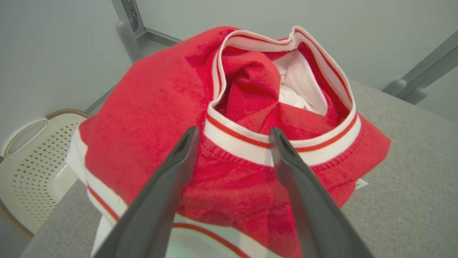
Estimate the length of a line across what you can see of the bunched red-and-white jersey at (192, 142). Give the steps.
Physical size ≈ 25.9 cm
Opposite edges: (71, 142), (390, 142)
Apparent size = 390 - 71 = 319 px
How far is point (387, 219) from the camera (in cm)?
16.4
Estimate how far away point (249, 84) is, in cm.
13.3
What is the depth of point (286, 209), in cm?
10.2
